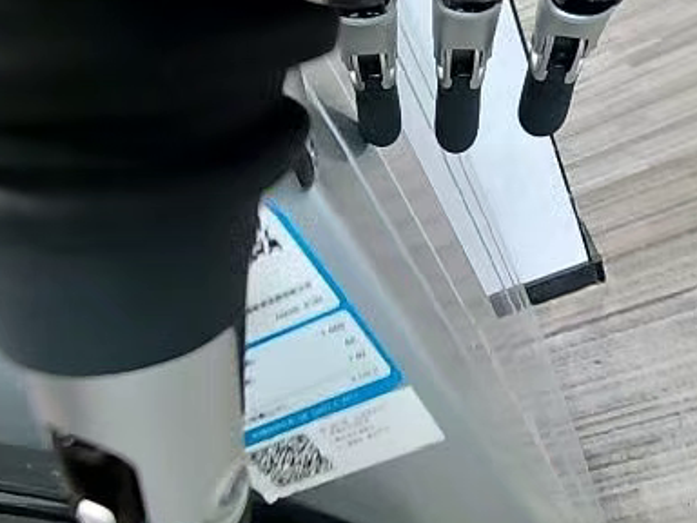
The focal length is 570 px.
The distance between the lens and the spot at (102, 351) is 0.067 m.
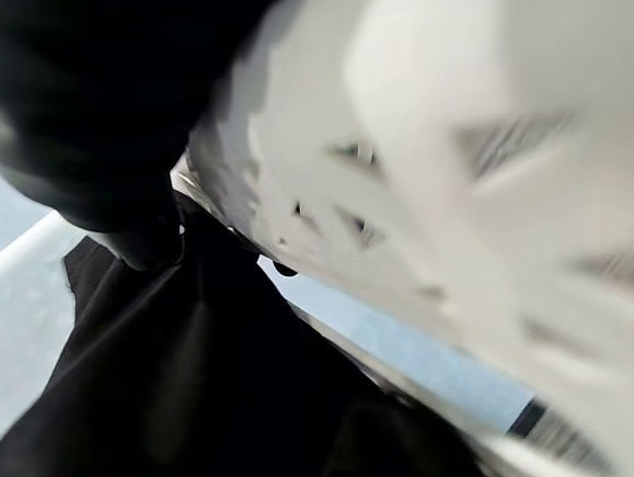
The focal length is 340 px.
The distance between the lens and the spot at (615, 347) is 0.054 m.
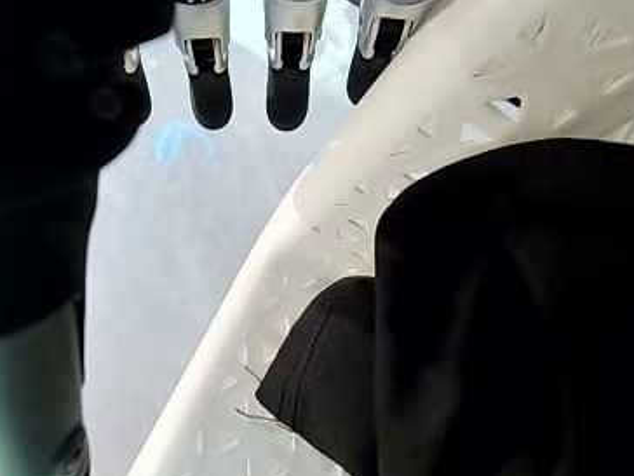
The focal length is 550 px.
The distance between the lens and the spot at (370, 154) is 0.147 m.
